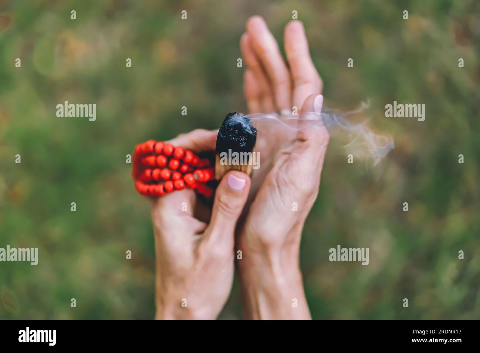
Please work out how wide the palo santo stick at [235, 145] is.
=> ~0.024 m
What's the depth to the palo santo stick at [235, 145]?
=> ~0.297 m
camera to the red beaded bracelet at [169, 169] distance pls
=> ~0.314 m
